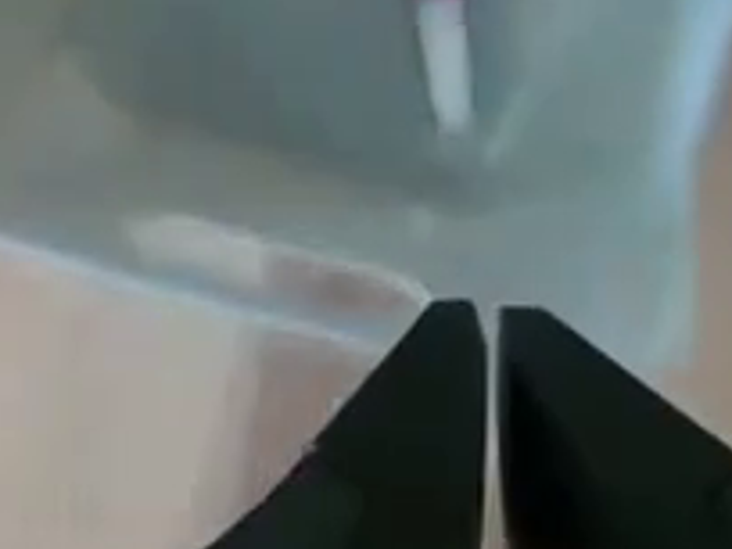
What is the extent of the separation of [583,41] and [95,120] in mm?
109

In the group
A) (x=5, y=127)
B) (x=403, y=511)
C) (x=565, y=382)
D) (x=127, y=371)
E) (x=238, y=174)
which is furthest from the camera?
(x=127, y=371)

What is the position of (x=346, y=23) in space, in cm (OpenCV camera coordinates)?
(-0.4, -5.6, 25.7)

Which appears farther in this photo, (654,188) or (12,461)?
(12,461)

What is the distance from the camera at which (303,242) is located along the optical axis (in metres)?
0.23

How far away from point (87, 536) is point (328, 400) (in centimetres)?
7.2

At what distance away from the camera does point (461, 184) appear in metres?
0.26

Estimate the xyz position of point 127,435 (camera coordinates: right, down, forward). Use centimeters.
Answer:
(-5.8, 3.9, 29.3)

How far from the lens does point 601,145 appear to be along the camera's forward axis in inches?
10.28

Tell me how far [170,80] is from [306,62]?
0.03 meters

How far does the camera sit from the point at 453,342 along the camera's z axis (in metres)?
0.10

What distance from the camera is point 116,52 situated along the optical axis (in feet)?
0.84

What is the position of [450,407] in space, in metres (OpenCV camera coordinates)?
(0.006, 0.009, 0.083)

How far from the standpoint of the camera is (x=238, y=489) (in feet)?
0.97

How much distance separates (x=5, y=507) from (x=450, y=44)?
16.0 cm

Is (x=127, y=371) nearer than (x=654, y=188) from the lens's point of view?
No

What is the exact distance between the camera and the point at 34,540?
303 millimetres

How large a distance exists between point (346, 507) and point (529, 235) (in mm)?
192

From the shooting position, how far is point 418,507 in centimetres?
6.8

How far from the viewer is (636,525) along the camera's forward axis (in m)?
0.07

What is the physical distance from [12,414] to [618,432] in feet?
0.78

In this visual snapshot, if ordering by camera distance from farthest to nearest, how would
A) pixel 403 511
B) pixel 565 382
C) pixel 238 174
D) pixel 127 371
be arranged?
pixel 127 371
pixel 238 174
pixel 565 382
pixel 403 511
